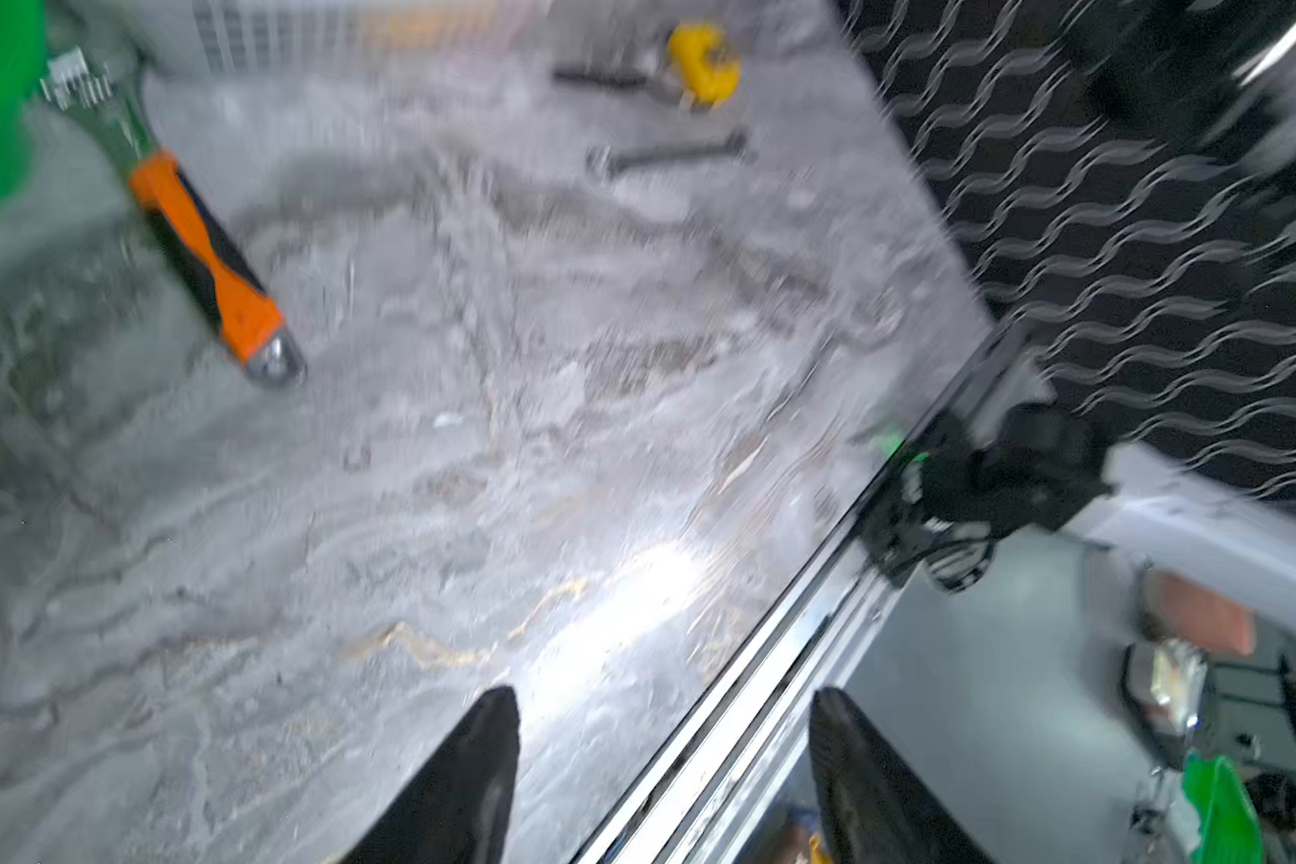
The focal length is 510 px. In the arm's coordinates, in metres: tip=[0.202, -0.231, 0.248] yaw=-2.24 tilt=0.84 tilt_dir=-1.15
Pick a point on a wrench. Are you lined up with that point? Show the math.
Wrench: pixel (611, 163)
Where the gripper would land if lowered straight down: (472, 620)
Gap right in the image ≈ 0.074 m
Gap up in the image ≈ 0.317 m
Image right, in the arm's axes = (cos(yaw), sin(yaw)) = (cos(-2.24), sin(-2.24)) = (-0.620, -0.784)
Image up, in the arm's axes = (-sin(yaw), cos(yaw)) = (0.784, -0.620)
Move = gap right × image right + gap up × image up = 0.074 × (-0.620, -0.784) + 0.317 × (0.784, -0.620) = (0.203, -0.255) m
New position = tip + move = (0.202, -0.231) + (0.203, -0.255) = (0.405, -0.486) m
Distance to move = √(0.203² + (-0.255)²) = 0.326 m
Lined up (within 0.02 m)? 0.326 ≥ 0.02, so no
